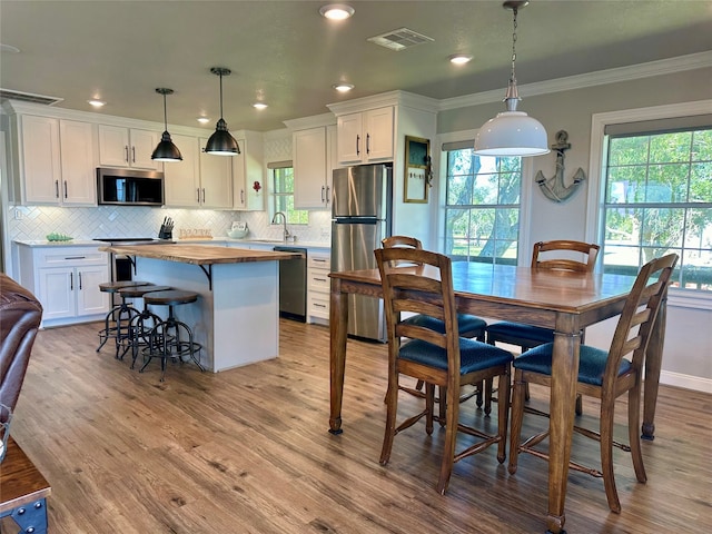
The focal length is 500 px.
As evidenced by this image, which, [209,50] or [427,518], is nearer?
[427,518]

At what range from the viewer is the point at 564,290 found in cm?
231

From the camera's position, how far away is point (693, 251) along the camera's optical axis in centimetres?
364

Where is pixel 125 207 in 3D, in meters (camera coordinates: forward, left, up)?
(6.33, 2.94, 0.76)

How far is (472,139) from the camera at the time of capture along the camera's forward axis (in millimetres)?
4754

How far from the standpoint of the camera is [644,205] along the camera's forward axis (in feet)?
12.7

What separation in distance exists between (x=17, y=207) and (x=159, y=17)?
387 cm

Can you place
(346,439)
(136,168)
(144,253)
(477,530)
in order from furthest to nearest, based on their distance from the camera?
(136,168) → (144,253) → (346,439) → (477,530)

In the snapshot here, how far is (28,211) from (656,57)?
248 inches

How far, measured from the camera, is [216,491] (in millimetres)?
2221

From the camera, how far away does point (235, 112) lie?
18.3 feet

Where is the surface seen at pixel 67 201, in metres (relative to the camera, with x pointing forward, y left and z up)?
(5.62, 3.26, 0.74)

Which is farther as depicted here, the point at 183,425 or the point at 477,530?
the point at 183,425

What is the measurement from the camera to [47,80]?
425 cm

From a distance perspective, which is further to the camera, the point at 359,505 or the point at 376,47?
the point at 376,47

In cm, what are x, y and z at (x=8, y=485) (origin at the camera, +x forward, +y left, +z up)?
(113, 79, -50)

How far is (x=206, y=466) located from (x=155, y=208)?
4909 mm

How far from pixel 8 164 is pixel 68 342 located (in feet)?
7.29

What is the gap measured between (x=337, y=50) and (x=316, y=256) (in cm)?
260

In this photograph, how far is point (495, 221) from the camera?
4.74m

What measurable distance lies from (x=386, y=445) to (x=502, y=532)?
0.69 m

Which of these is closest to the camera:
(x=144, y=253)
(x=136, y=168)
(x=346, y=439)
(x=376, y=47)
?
(x=346, y=439)

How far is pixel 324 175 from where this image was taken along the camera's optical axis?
578 cm
